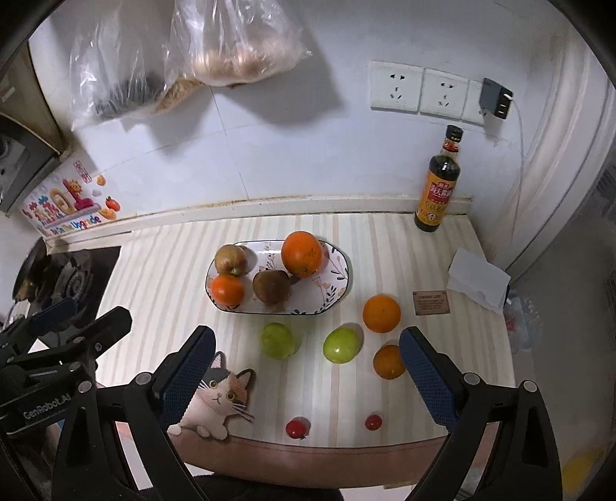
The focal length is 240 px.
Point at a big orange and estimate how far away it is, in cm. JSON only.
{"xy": [302, 251], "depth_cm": 39.7}
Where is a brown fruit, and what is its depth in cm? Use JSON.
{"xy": [270, 284], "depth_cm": 38.1}
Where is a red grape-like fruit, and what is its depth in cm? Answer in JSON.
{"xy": [373, 421], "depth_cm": 28.8}
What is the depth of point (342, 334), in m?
0.345
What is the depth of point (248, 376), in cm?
36.2
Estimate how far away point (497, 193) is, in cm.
40.4
